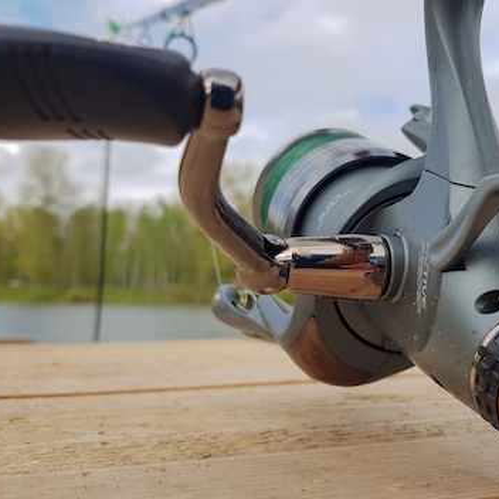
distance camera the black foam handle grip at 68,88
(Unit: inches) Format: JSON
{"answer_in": 8}
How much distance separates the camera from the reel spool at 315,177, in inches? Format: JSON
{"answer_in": 12}
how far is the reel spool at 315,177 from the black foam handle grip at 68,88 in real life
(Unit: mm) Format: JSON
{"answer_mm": 110}
